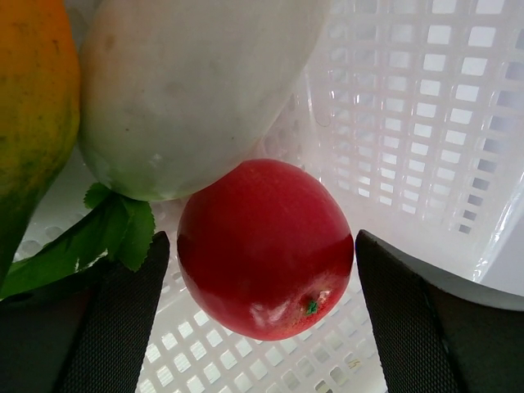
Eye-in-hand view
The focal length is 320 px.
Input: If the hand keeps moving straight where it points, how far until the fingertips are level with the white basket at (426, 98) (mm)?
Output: approximately 32 mm
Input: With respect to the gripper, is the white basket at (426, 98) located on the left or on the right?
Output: right
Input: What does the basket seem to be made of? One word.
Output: Plastic
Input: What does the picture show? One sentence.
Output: A gripper's two dark fingers are on either side of a red tomato in a white basket with other produce.
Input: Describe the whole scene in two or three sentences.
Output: A white basket with a grid of holes holds a round red tomato, a smooth pale white item, and an orange and green item that looks like a fruit or vegetable. A green leafy piece lies at the left. Two dark, textured gripper fingers reach in from the bottom on either side of the tomato.
